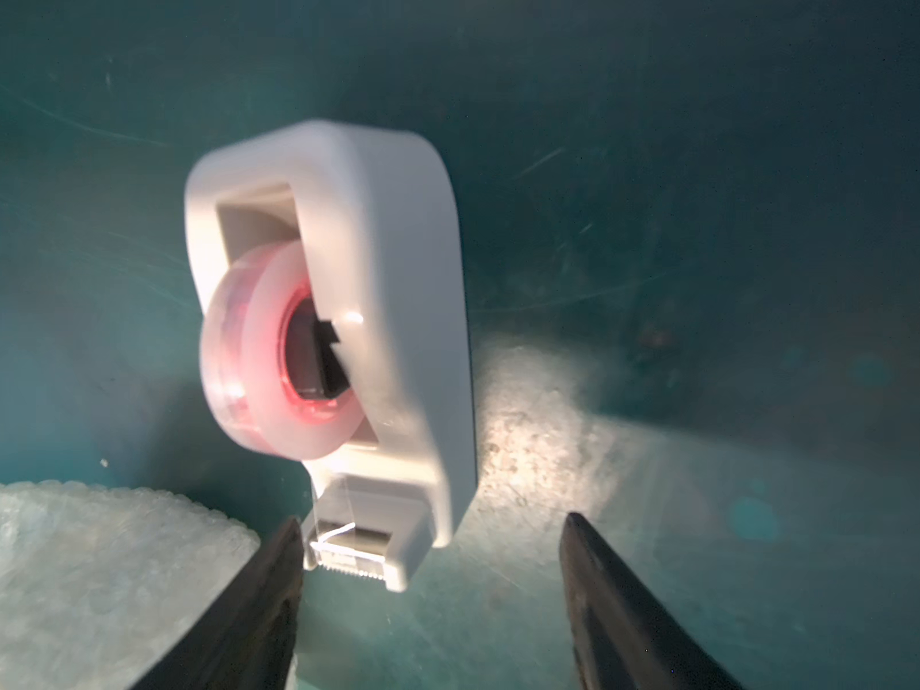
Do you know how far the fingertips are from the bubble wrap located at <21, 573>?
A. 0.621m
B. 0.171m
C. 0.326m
B
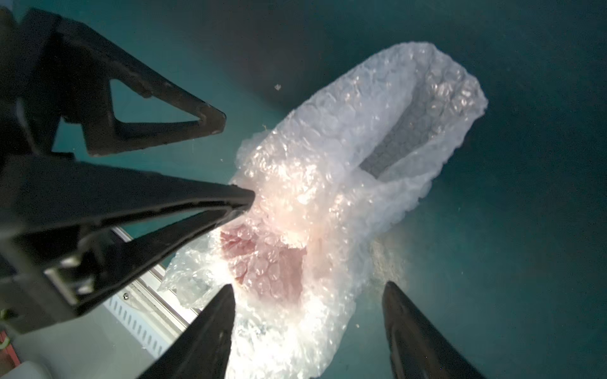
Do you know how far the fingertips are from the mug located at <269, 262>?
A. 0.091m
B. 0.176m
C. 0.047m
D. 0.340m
C
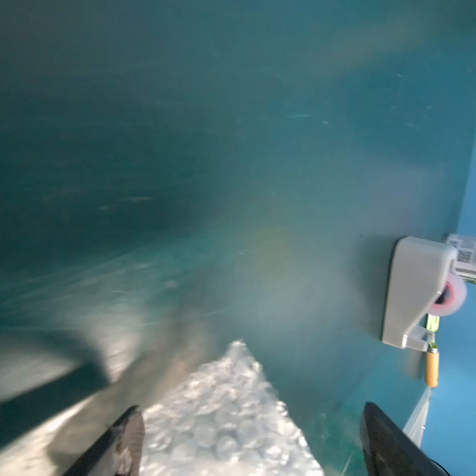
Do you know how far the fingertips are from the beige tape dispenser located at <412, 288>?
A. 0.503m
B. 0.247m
B
